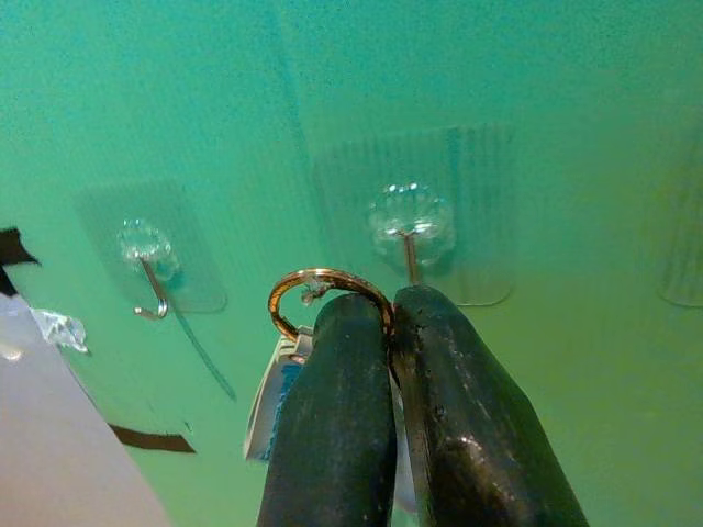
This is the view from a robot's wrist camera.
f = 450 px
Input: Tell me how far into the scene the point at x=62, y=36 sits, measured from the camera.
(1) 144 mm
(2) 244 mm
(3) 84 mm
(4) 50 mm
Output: (1) 144 mm
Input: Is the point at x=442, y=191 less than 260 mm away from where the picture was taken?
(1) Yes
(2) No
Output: (1) Yes
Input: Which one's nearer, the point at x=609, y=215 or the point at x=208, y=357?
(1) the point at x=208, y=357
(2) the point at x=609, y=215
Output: (2) the point at x=609, y=215
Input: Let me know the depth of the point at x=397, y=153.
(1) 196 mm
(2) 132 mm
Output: (2) 132 mm
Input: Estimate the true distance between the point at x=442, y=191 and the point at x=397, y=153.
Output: 18 mm
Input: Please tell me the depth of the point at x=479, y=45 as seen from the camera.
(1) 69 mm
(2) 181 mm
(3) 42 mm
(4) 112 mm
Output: (4) 112 mm
